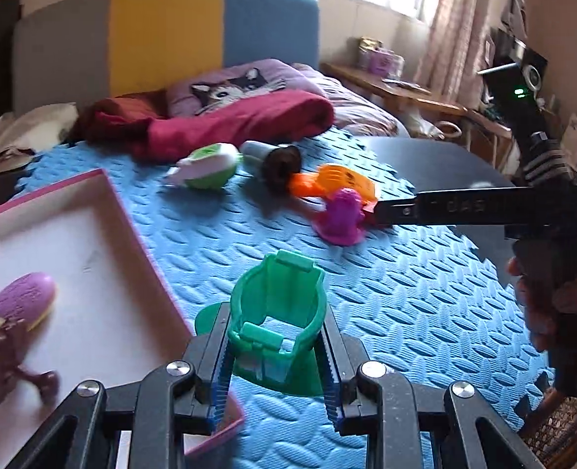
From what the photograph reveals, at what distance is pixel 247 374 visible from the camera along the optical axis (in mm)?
100

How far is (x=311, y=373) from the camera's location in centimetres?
10.2

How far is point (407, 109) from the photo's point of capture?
1.150 m

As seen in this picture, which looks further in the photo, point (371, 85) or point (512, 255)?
point (371, 85)

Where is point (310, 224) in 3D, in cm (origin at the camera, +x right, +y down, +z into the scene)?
(2.3, -1.0, 31.9)

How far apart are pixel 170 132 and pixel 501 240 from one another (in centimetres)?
49.7

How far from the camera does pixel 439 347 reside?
221mm

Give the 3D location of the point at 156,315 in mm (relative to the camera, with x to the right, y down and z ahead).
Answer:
(-97, 61, 204)

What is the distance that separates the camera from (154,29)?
28.78 inches

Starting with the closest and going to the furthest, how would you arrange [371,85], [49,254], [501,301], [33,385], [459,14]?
[33,385] < [49,254] < [501,301] < [371,85] < [459,14]

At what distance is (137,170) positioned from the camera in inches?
13.99

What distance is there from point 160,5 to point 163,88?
29.9 cm

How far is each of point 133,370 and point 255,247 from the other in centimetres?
15.5

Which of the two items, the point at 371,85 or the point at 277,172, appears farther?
the point at 371,85

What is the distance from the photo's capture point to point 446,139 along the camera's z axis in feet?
3.996

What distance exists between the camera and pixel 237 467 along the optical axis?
5.34 inches

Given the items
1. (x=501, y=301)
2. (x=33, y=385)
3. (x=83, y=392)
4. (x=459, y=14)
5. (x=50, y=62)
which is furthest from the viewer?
(x=459, y=14)

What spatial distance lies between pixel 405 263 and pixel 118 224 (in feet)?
0.968

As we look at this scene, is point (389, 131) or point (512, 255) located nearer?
point (512, 255)

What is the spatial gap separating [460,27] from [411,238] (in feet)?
5.610

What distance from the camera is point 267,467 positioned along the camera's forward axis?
0.140m

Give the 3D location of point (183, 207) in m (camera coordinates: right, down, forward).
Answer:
(-0.112, -0.029, 0.310)

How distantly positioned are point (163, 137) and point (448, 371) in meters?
0.411
